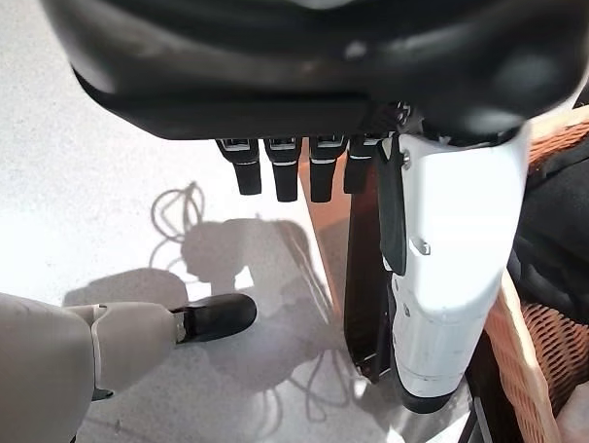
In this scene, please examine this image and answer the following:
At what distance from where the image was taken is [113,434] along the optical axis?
410 mm

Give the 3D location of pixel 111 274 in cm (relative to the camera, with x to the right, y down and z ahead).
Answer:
(-25.7, 7.4, 45.3)

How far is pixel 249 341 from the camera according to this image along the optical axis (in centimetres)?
47.8

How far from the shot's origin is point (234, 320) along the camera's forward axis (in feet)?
1.516

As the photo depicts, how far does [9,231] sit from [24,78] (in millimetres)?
236

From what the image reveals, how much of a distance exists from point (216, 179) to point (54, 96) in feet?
0.880

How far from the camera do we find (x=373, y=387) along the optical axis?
0.508 metres

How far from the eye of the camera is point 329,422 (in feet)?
1.569

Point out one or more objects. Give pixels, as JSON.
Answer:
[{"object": "basket", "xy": [523, 360]}]

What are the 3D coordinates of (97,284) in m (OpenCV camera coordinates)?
(-0.272, 0.087, 0.445)

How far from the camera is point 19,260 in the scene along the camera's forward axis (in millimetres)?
430

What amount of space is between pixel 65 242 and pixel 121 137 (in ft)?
0.577

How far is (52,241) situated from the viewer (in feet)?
1.456

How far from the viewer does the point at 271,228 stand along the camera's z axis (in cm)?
53.0

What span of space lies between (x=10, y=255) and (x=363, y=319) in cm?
49.5
